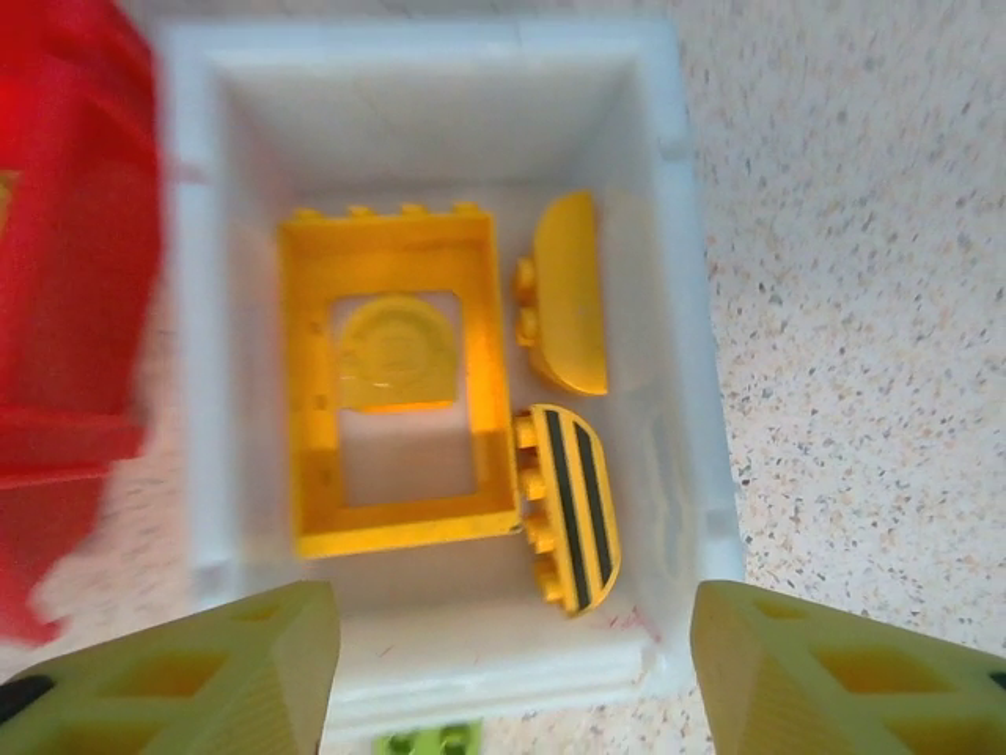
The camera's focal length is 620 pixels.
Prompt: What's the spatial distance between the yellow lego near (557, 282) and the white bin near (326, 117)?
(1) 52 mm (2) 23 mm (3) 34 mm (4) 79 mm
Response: (4) 79 mm

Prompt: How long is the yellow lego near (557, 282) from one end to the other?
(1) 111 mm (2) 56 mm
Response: (2) 56 mm

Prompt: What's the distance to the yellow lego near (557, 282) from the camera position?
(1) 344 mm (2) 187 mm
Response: (2) 187 mm

